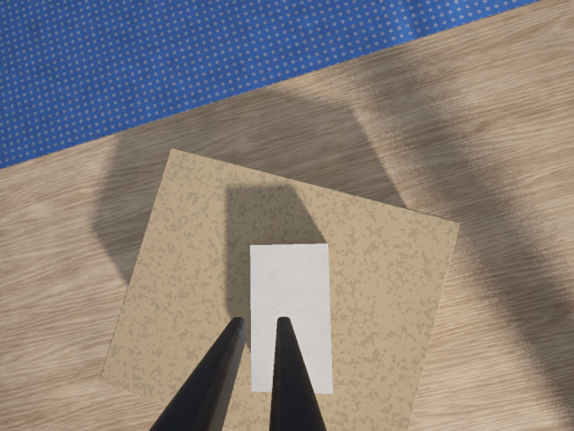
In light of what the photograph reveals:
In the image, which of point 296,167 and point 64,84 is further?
point 64,84

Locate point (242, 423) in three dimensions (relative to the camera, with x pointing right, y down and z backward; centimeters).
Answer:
(-2.7, 12.6, -20.9)

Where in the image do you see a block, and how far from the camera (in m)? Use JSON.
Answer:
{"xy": [296, 297], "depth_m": 0.183}

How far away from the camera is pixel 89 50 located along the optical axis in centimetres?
135.6

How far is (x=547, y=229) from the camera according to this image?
0.934 feet

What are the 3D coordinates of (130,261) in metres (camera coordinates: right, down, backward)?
(-0.147, 0.043, -0.323)

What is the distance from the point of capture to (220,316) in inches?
8.55

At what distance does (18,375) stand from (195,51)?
4.099 ft

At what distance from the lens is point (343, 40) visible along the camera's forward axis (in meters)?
1.24

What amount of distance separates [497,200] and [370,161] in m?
0.11

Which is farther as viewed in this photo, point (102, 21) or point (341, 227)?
point (102, 21)

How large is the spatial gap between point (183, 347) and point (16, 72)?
168.5 centimetres

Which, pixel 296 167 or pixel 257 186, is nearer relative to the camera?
pixel 257 186

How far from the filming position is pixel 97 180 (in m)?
0.34

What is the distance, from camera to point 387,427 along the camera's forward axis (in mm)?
200

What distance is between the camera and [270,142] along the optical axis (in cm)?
31.9

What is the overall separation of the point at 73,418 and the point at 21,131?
143.8cm

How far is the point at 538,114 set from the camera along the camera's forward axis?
0.966ft

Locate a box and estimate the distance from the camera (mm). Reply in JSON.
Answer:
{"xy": [214, 288], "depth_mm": 219}
